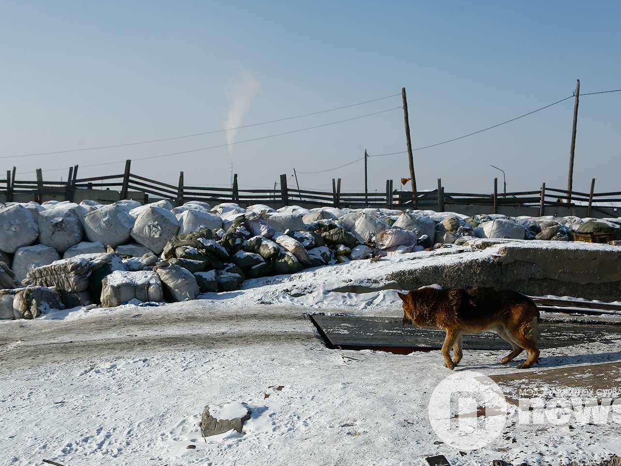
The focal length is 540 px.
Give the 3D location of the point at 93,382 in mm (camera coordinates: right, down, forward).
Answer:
(-1694, 1161, 4121)

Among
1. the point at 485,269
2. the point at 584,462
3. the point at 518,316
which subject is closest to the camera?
the point at 584,462

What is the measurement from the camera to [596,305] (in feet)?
22.9

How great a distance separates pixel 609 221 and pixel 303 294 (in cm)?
1140

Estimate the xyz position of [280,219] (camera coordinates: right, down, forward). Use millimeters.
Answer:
(-666, -296, 11734)

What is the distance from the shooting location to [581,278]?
286 inches

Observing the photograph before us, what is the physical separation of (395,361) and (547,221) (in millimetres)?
10695

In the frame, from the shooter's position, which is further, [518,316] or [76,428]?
[518,316]

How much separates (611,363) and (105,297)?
593 cm

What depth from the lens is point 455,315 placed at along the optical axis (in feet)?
13.2

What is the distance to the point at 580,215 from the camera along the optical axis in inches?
843

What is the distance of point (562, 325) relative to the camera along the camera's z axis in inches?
243

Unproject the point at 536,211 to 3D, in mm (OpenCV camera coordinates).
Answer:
(8331, -786, 20079)

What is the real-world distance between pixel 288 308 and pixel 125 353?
8.26 ft

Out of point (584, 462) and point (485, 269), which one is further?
point (485, 269)

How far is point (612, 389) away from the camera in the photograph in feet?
10.6

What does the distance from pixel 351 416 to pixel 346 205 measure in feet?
56.6

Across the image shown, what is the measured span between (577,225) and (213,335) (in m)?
12.0

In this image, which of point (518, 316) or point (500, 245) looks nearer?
point (518, 316)

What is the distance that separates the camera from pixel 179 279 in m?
7.57

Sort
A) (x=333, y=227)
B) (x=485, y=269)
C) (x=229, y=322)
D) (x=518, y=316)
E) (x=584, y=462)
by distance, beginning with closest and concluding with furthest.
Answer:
(x=584, y=462)
(x=518, y=316)
(x=229, y=322)
(x=485, y=269)
(x=333, y=227)

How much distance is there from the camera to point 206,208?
14305mm

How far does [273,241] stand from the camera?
9804 millimetres
